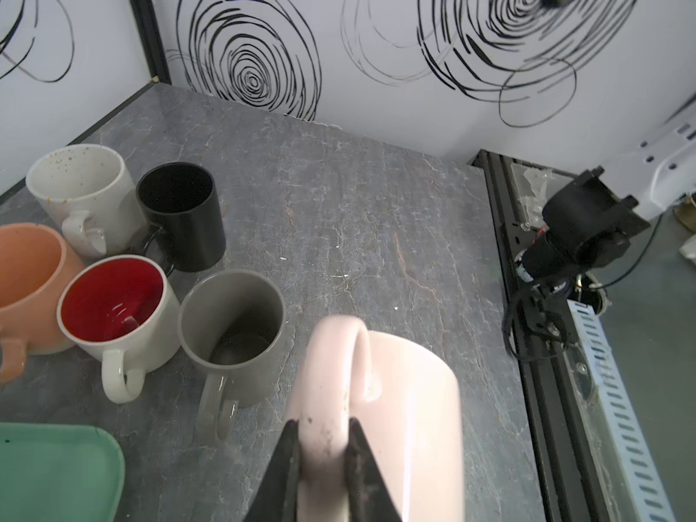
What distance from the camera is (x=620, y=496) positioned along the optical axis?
312mm

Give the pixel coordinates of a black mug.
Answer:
[179,212]

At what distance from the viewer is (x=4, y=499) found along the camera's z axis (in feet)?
0.67

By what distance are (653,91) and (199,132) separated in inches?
31.27

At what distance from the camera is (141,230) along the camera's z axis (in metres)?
0.35

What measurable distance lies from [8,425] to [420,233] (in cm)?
50.4

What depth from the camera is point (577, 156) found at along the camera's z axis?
2.119ft

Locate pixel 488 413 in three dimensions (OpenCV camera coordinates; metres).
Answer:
(0.153, 0.158, 0.335)

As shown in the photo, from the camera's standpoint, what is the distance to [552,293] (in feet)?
1.44

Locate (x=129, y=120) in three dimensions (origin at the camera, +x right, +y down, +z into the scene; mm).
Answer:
(-395, -237, 497)

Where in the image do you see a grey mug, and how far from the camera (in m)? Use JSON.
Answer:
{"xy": [231, 325], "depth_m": 0.293}

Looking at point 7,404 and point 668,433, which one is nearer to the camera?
point 7,404

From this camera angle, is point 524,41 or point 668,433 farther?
point 524,41

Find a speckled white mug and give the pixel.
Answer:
[80,189]

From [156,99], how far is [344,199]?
0.43 meters

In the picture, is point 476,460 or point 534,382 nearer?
point 476,460

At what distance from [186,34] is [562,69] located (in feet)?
2.33

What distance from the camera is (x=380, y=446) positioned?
0.322ft

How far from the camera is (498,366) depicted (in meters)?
0.37

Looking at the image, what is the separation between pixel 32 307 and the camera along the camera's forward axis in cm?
21.3
